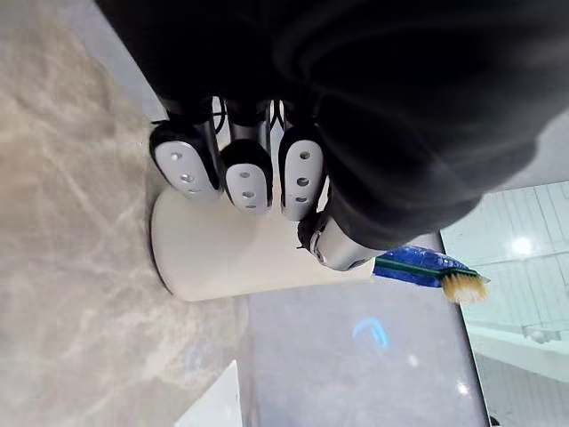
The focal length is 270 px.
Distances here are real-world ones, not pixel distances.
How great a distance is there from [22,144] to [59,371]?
63 millimetres

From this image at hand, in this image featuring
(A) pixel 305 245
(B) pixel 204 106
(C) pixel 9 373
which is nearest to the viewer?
(C) pixel 9 373

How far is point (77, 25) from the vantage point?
9.9cm

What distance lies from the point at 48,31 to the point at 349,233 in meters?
0.11

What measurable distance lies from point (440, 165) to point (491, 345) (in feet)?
1.56

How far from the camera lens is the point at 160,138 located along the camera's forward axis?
0.09 m

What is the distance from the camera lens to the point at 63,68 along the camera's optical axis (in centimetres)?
8.7

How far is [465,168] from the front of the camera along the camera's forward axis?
0.158 feet

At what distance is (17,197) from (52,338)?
39mm

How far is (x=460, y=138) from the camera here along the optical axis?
0.141ft

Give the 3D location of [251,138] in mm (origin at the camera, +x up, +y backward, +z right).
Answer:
(40, -127, -19)

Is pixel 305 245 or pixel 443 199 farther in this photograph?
pixel 305 245

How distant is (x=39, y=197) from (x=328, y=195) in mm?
85

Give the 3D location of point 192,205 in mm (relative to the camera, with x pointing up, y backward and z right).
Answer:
(9, -140, -52)

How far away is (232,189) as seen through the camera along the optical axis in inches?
4.79

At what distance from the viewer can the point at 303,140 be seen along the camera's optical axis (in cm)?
9.0

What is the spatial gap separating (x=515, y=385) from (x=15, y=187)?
562mm

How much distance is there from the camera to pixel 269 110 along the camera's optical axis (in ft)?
0.41

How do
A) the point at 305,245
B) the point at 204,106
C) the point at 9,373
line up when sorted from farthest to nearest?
the point at 305,245, the point at 204,106, the point at 9,373

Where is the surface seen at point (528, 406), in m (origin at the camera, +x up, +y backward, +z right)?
(-0.265, -0.378, 0.342)

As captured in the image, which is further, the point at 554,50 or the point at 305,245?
the point at 305,245

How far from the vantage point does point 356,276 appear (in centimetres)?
16.0
